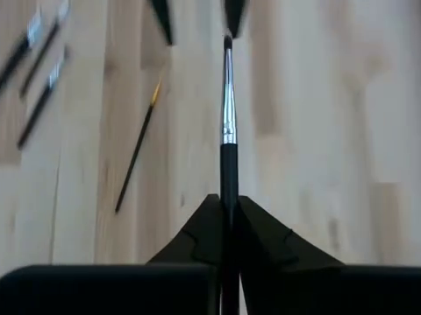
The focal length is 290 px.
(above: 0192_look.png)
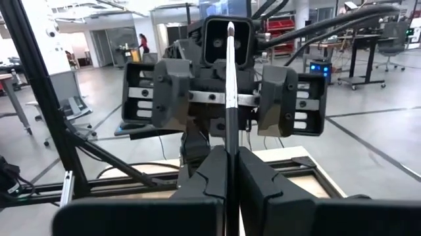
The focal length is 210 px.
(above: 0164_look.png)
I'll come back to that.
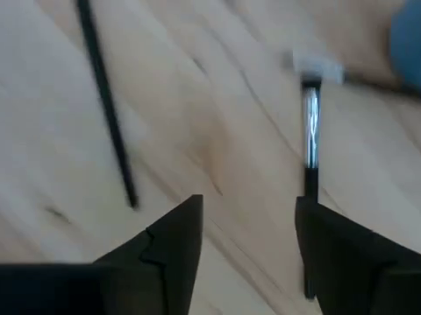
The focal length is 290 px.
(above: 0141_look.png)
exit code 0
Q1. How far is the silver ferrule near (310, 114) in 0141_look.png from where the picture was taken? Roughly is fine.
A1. 0.16 meters

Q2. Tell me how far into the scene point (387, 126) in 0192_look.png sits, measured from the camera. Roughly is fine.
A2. 0.34 meters

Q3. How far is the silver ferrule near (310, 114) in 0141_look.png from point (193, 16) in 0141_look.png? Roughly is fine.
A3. 0.09 meters

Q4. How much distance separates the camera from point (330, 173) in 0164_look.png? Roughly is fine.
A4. 1.97 meters

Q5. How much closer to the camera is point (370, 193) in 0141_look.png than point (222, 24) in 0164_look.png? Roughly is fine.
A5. 0.04 meters

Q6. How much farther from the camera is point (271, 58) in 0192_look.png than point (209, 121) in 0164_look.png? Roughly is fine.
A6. 0.14 meters

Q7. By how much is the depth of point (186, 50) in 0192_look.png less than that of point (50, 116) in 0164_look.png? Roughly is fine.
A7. 0.21 meters

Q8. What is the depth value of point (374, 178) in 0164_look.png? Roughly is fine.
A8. 1.87 meters

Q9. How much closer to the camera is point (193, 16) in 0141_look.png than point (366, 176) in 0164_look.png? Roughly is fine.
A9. 1.75 meters

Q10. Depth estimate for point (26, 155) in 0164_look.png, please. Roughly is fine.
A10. 2.72 meters

